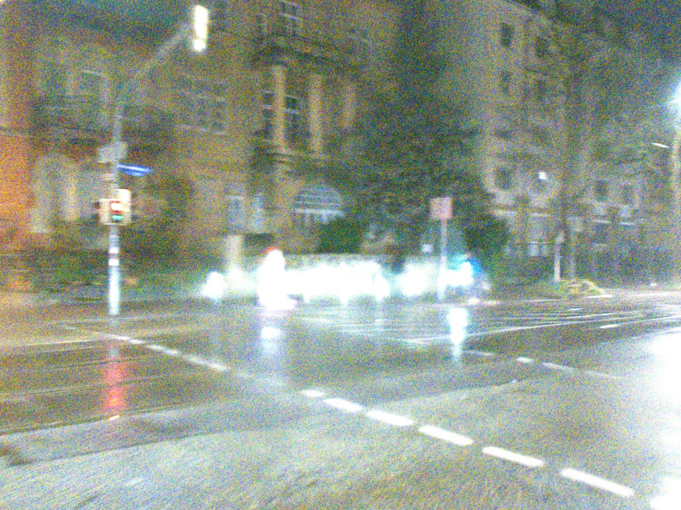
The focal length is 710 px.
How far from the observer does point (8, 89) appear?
23886 millimetres

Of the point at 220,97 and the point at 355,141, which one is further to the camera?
the point at 355,141

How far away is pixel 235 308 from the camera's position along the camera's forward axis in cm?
1974

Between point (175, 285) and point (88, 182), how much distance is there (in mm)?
6432

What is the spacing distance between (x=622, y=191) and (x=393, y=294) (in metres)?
34.3

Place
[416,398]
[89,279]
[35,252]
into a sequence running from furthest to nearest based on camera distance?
[35,252]
[89,279]
[416,398]

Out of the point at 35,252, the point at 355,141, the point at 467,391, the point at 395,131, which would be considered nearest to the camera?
the point at 467,391

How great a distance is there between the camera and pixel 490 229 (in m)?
31.5

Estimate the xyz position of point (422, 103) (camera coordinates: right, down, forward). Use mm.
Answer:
(3422, -6040, 29474)

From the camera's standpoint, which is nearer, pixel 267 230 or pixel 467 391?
pixel 467 391

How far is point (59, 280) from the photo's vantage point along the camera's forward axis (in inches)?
903

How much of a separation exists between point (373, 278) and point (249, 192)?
23.4 ft

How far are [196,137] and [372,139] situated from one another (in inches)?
284

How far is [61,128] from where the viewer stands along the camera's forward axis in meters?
23.3

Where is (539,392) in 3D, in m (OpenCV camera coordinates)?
(2.21, 1.46, 7.84)

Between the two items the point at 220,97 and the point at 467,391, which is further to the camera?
the point at 220,97

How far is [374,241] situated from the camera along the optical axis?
33.3 m

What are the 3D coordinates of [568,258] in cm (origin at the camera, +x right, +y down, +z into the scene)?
(982, 13, 3044)

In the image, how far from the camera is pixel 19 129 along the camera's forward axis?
24.1m

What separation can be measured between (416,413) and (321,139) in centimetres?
2498

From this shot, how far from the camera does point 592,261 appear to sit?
38.5 m

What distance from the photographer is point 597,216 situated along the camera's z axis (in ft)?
166

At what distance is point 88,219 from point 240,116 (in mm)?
8023
